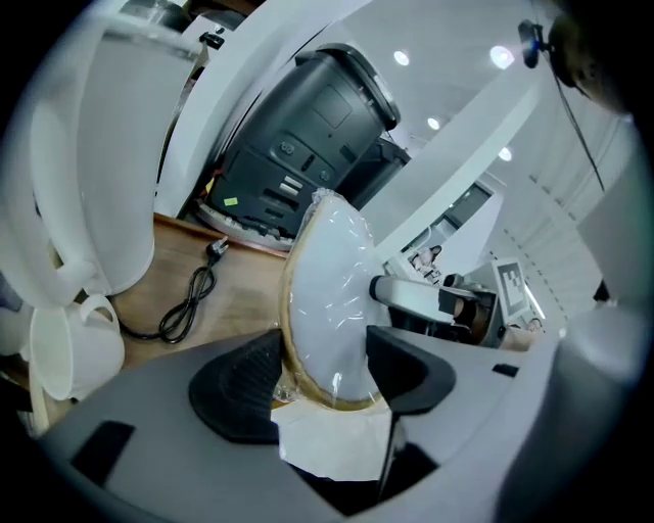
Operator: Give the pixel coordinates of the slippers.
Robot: I don't see any slippers in this image.
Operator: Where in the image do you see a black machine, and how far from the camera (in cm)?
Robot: column 307, row 133, 53 centimeters
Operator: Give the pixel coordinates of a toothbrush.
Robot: There isn't a toothbrush in this view.
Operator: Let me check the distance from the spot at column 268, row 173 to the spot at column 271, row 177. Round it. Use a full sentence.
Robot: The estimated distance from the spot at column 271, row 177 to the spot at column 268, row 173 is 2 centimeters.
